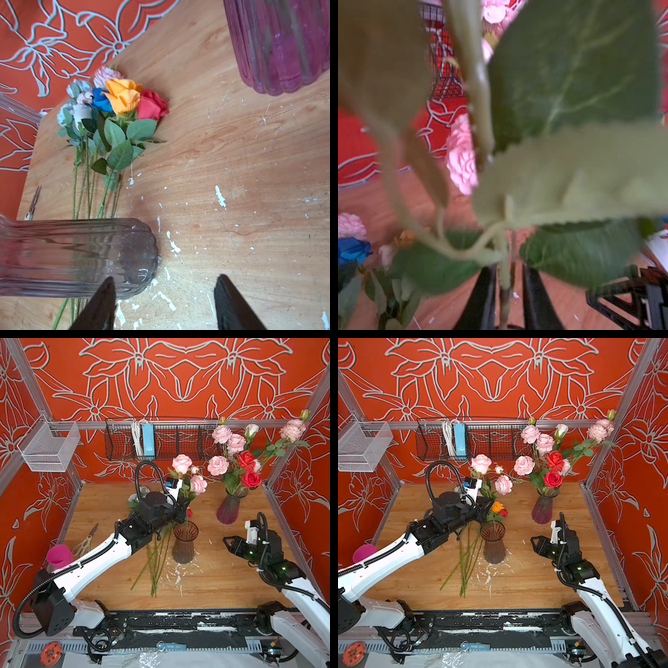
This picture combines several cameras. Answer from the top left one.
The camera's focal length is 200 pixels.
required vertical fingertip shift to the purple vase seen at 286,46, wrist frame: 4.0 inches up
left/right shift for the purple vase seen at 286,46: 4.6 inches to the right
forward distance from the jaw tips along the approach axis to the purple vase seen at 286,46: 6.2 inches
